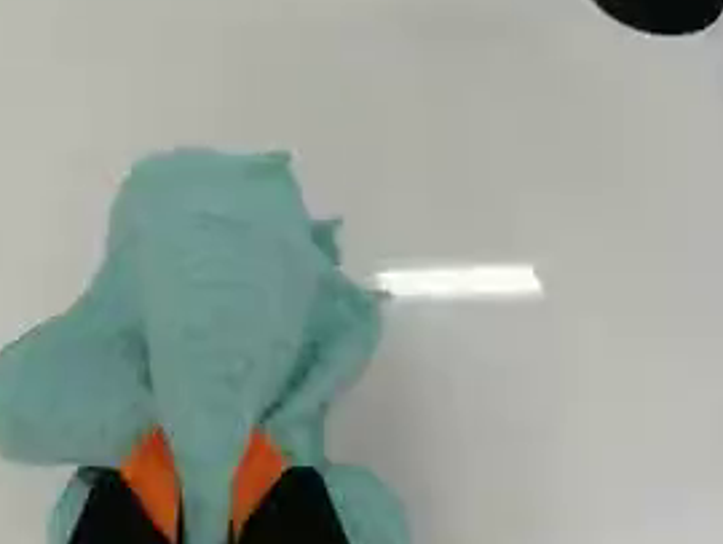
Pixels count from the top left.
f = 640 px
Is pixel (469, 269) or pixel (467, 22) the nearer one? pixel (469, 269)
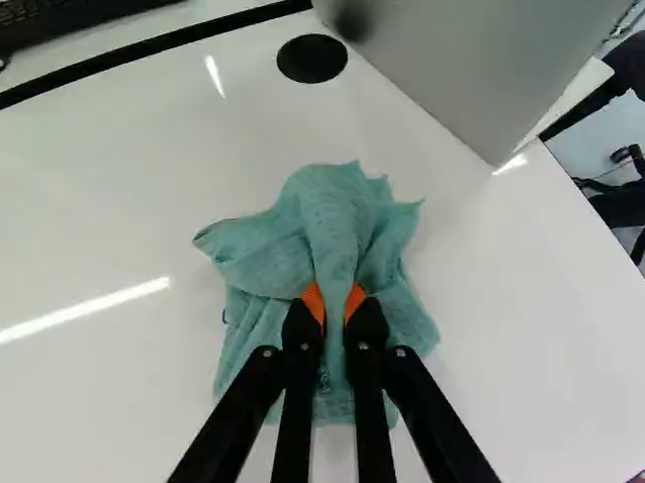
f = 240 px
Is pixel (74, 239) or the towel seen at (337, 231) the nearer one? towel seen at (337, 231)
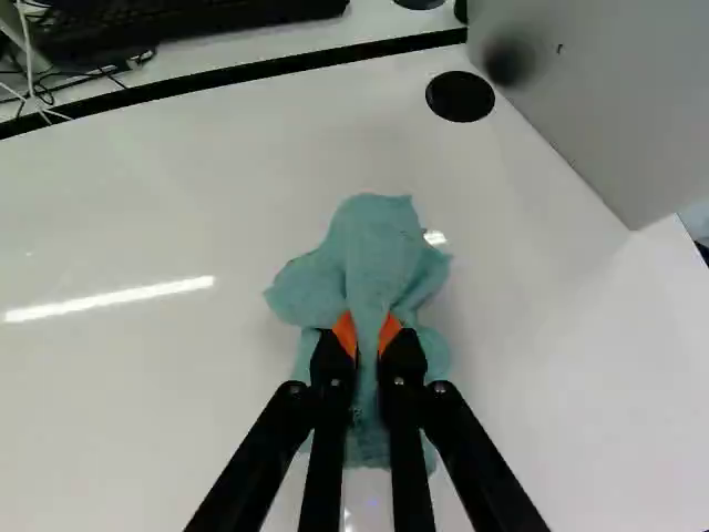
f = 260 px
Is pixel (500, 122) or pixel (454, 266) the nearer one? pixel (454, 266)
